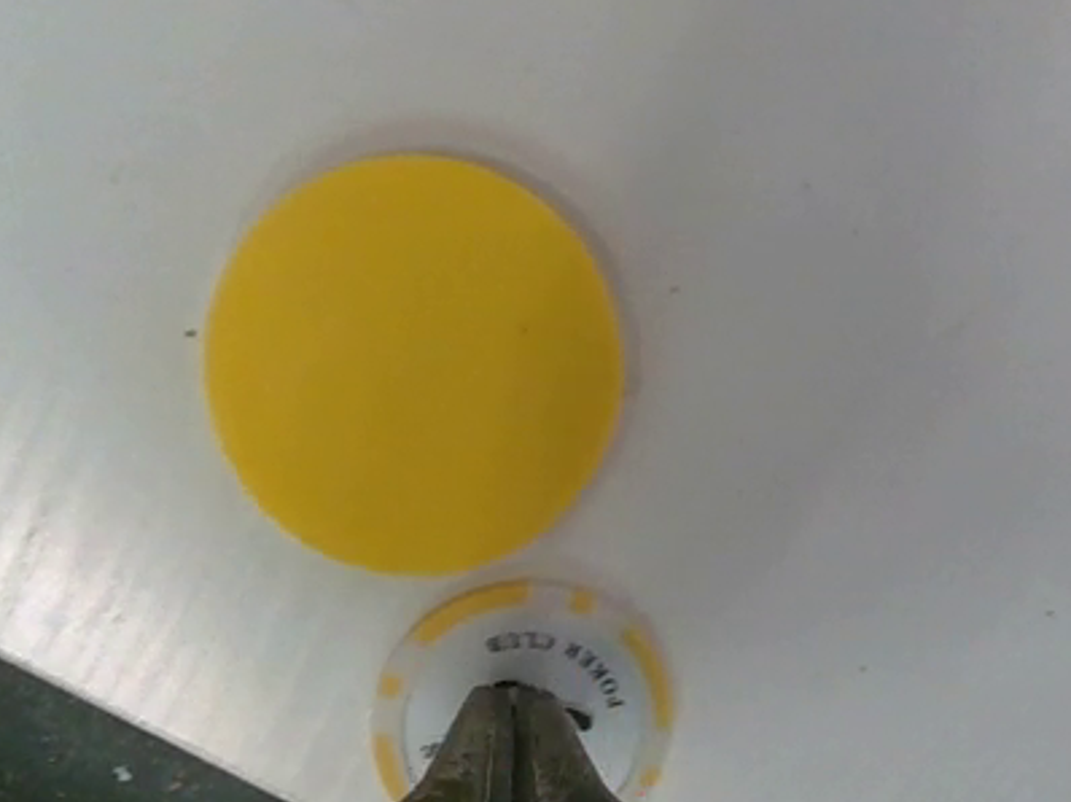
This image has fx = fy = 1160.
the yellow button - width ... 49 mm
